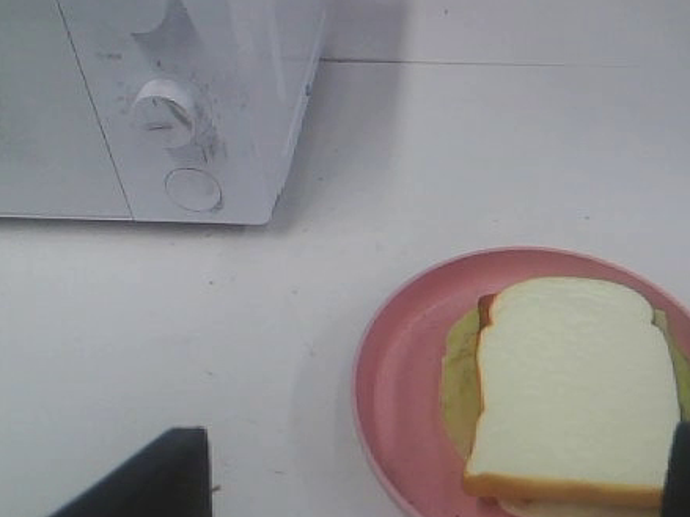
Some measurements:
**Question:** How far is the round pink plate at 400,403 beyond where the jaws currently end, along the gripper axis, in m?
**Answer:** 0.291m or so.

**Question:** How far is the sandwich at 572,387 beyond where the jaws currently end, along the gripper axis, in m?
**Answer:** 0.253m or so.

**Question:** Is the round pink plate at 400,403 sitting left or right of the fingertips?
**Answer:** Left for the round pink plate at 400,403.

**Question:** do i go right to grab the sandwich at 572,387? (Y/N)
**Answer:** Y

